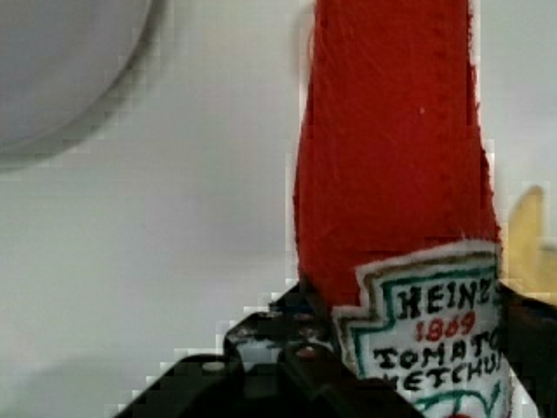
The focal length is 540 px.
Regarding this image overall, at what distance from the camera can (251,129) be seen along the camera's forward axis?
1.077 feet

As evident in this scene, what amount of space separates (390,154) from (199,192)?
0.662ft

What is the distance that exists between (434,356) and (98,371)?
230 millimetres

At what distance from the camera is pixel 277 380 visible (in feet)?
0.36

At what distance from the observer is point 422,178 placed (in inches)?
5.58

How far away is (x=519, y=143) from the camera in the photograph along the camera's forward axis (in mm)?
312

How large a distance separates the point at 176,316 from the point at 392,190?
0.21m

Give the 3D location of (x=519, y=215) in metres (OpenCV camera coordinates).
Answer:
(0.139, 0.004, 0.306)

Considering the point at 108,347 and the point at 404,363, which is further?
the point at 108,347

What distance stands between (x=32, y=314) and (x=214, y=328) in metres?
0.11

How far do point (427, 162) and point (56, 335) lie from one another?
0.849ft

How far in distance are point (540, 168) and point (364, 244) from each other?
0.694 feet

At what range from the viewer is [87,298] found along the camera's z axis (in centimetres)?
32.2

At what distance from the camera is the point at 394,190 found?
0.14 meters

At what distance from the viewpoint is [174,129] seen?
0.33 metres

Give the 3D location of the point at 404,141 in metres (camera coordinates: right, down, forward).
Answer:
(0.034, -0.018, 0.142)

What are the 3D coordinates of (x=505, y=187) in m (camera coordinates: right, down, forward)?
(0.132, -0.013, 0.309)

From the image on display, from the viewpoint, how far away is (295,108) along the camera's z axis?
0.33m

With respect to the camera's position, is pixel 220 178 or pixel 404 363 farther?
pixel 220 178

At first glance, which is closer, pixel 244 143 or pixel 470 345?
pixel 470 345

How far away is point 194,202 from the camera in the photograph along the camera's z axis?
0.33 m
